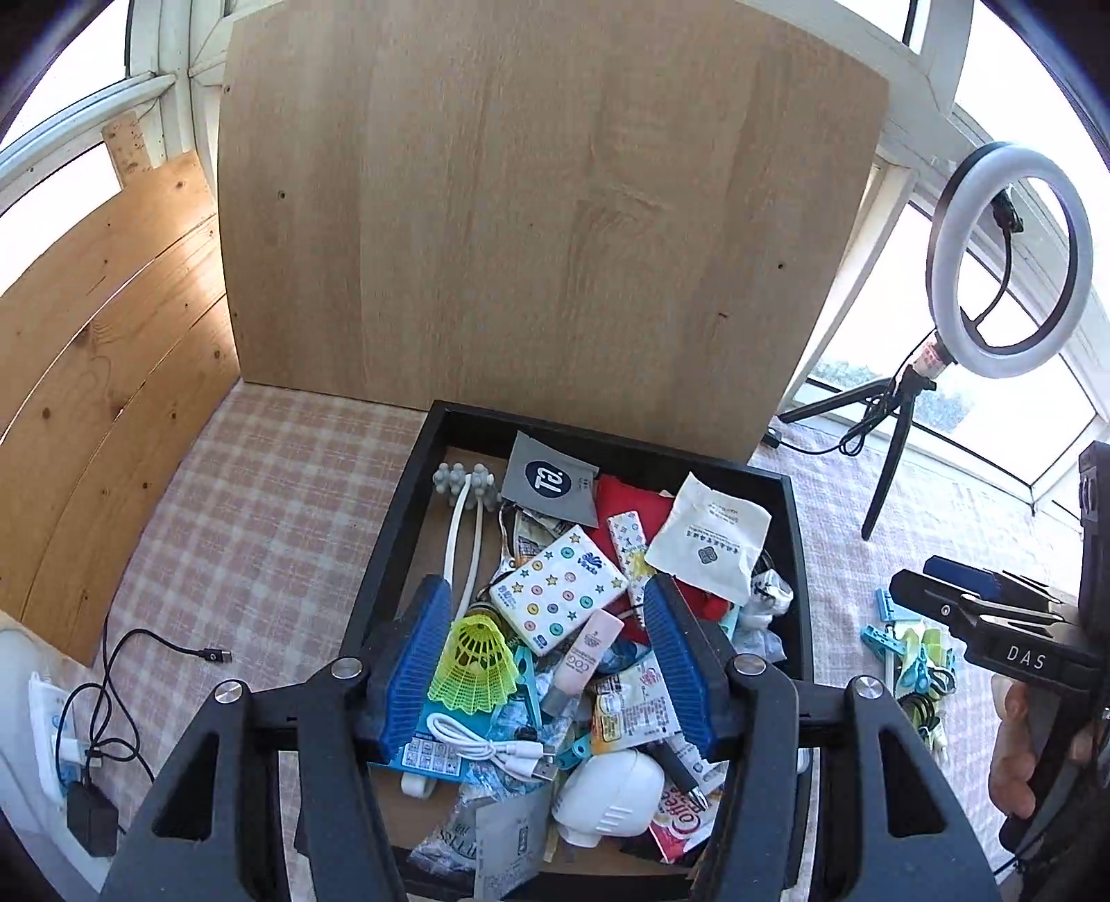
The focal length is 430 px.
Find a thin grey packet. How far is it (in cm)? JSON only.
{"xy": [545, 480], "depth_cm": 32.1}
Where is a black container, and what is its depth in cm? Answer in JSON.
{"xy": [460, 427], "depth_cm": 34.5}
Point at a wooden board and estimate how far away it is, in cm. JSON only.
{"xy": [568, 211], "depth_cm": 26.1}
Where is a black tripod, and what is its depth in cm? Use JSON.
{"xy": [884, 402], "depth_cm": 33.5}
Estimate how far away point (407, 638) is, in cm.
9.0
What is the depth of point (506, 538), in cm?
30.2
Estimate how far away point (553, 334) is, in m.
0.33
